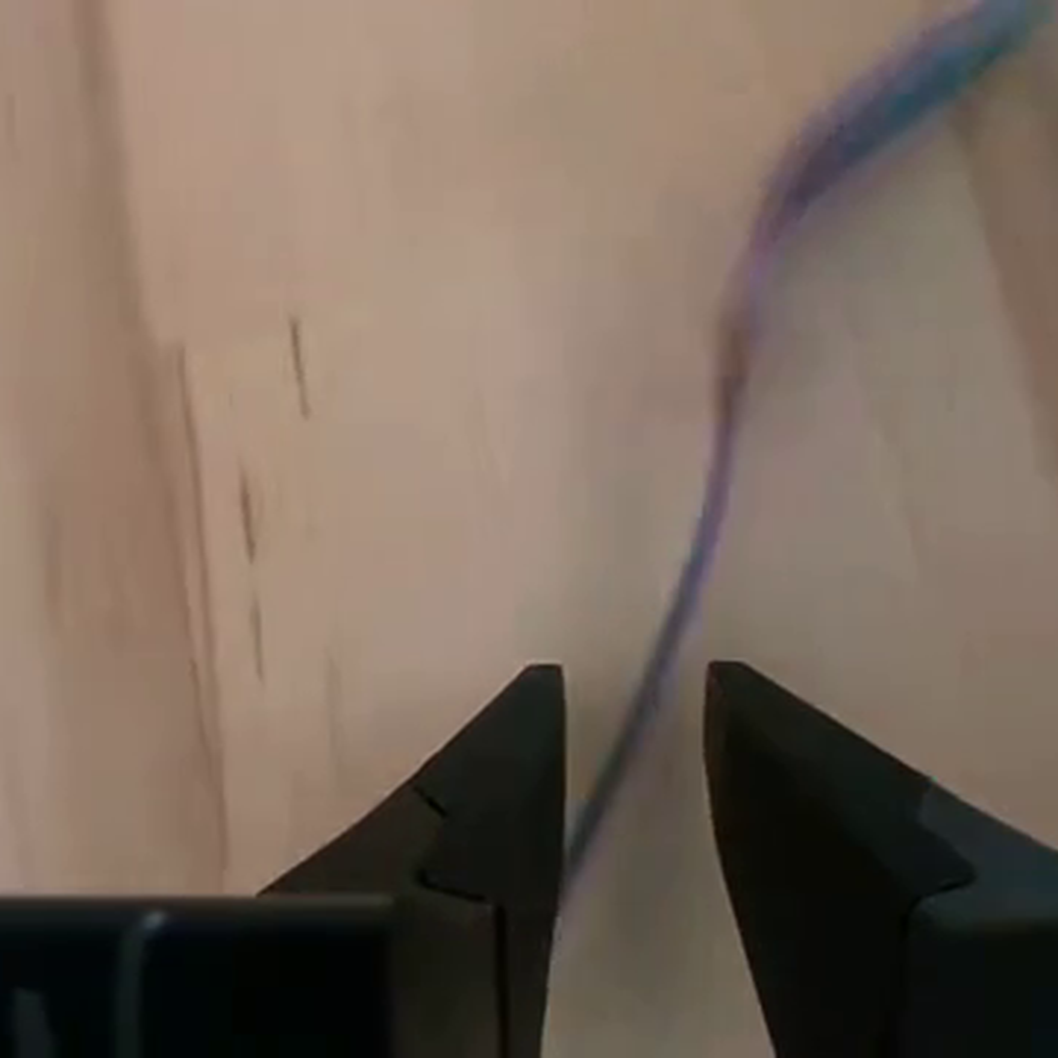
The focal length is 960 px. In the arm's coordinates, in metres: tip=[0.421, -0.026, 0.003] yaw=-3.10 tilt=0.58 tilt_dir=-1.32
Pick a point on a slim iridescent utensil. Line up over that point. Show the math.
Slim iridescent utensil: pixel (889, 104)
Going straight down, the gripper lands at: (653, 698)
Error right in the image ≈ 0.032 m
Error up in the image ≈ 0.078 m
Image right, in the arm's axes = (cos(yaw), sin(yaw)) = (cos(-3.10), sin(-3.10)) = (-0.999, -0.042)
Image up, in the arm's axes = (-sin(yaw), cos(yaw)) = (0.042, -0.999)
Move = error right × image right + error up × image up = 0.032 × (-0.999, -0.042) + 0.078 × (0.042, -0.999) = (-0.029, -0.079) m
New position = tip + move = (0.421, -0.026) + (-0.029, -0.079) = (0.392, -0.105) m
Length of the move = √((-0.029)² + (-0.079)²) = 0.084 m
Lined up before the move (within 0.02 m)? 0.084 ≥ 0.02, so no
